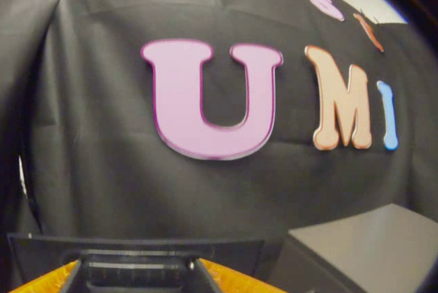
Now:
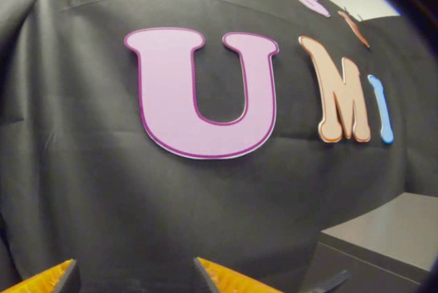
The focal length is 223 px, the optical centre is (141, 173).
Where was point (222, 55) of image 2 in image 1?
[229, 66]
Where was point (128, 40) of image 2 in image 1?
[144, 51]
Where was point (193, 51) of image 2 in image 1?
[202, 64]
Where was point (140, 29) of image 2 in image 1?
[155, 40]
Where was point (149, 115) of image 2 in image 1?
[161, 120]
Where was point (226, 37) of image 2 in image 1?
[233, 49]
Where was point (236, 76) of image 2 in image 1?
[240, 86]
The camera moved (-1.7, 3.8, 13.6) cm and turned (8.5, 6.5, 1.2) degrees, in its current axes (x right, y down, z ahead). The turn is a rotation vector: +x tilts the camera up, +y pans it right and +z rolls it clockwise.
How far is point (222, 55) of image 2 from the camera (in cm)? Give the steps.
In image 1: (229, 66)
Lens distortion: too large to triangulate
Depth ≈ 32.2 cm
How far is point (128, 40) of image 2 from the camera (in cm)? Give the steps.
In image 1: (144, 51)
Lens distortion: too large to triangulate
Depth ≈ 31.4 cm
